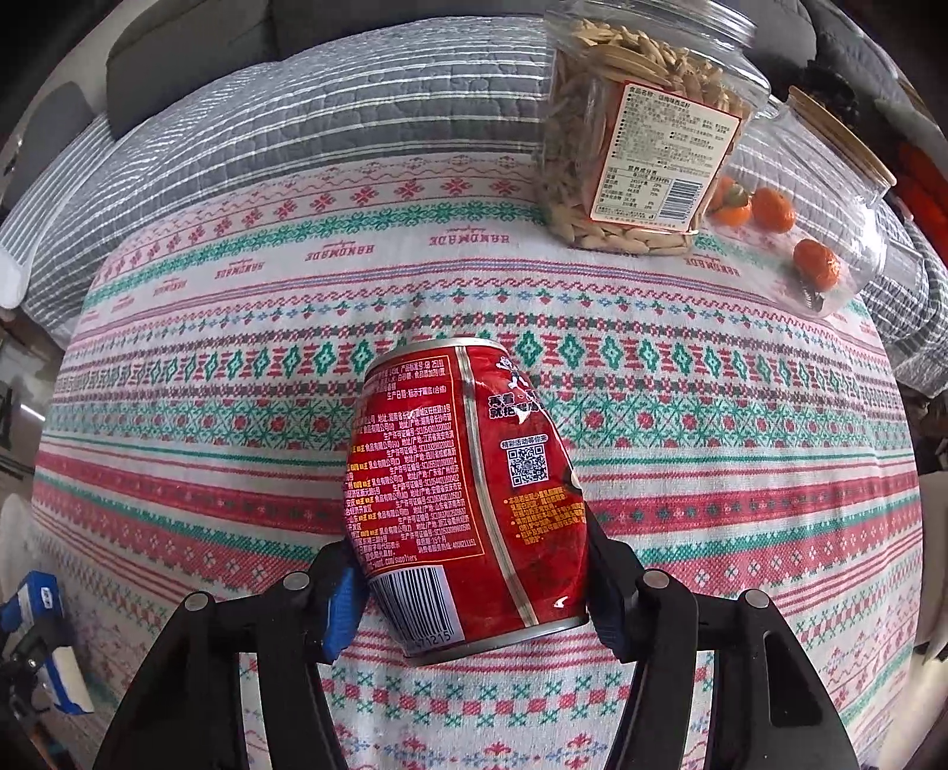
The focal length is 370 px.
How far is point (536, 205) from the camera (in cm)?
18.2
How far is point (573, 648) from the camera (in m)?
0.104
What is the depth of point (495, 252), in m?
0.167
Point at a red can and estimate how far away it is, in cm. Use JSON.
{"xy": [466, 517], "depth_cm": 8.3}
